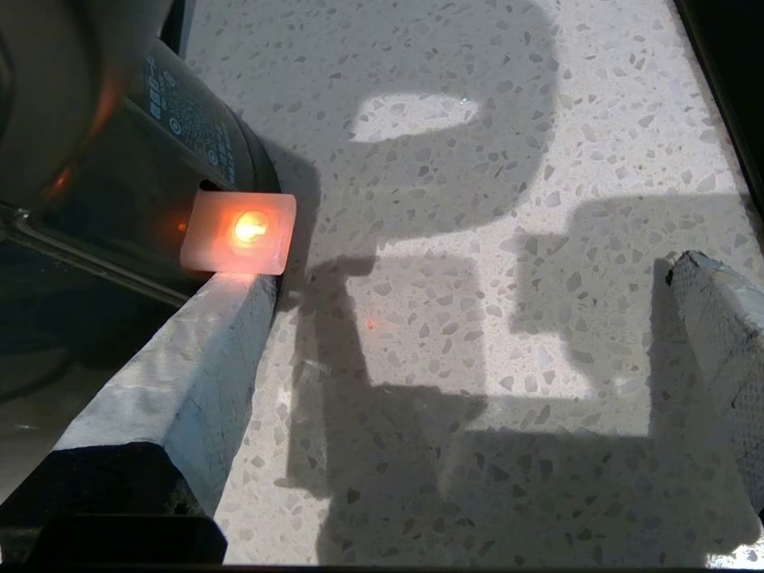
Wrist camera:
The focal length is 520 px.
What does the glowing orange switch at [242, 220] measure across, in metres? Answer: about 0.021 metres
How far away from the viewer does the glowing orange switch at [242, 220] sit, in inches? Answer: about 4.3 inches
